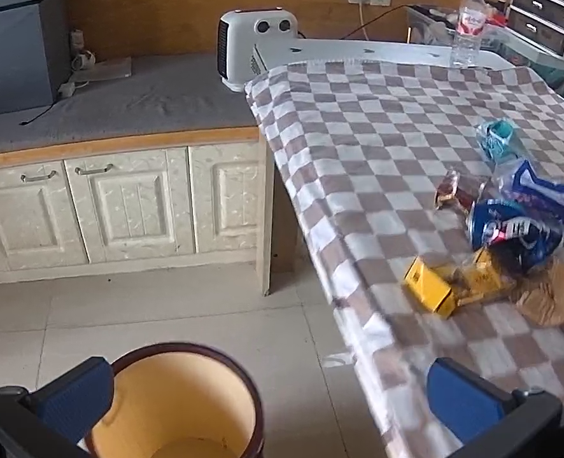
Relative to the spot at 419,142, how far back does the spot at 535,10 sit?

Approx. 657 millimetres

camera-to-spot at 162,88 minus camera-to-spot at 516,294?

Approx. 921 millimetres

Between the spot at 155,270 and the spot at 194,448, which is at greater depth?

The spot at 155,270

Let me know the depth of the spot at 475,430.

Approx. 108 millimetres

